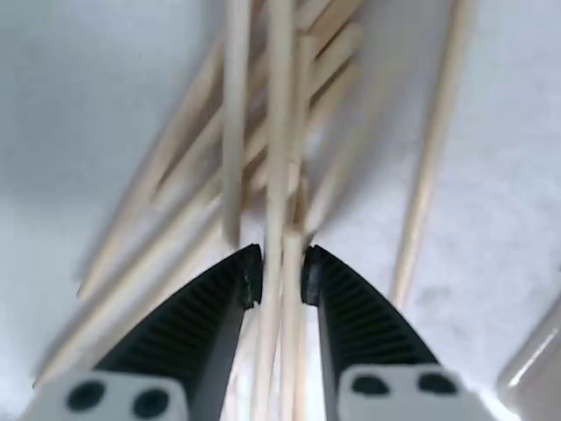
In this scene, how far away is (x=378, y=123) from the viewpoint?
0.112 metres

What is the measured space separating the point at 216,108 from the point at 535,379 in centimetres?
14.8

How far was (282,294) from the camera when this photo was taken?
5.27 inches

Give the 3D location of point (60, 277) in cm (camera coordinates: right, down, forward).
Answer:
(-8.2, 2.4, 14.3)

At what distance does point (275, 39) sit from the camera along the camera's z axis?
9.8 cm

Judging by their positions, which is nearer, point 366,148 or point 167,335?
point 167,335

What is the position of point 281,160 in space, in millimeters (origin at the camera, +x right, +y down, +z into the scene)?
(-2, -14, 112)

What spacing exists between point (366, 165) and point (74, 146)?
8.8 cm

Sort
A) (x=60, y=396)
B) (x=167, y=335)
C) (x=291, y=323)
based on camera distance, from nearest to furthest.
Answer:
(x=60, y=396) < (x=167, y=335) < (x=291, y=323)

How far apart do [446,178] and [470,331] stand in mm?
64

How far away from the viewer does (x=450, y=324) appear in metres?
0.145

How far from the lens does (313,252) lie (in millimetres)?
123

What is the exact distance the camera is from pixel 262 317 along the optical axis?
138 mm

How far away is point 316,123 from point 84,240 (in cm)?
8.8

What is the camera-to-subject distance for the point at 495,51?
102 millimetres

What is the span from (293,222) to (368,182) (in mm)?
26

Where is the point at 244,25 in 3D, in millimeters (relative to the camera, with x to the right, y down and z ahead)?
(-11, -46, 98)

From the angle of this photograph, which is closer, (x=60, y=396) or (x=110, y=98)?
(x=60, y=396)

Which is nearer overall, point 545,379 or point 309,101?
point 309,101

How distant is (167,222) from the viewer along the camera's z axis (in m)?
0.130

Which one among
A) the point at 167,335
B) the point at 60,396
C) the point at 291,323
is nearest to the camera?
the point at 60,396

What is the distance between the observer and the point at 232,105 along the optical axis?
0.350ft
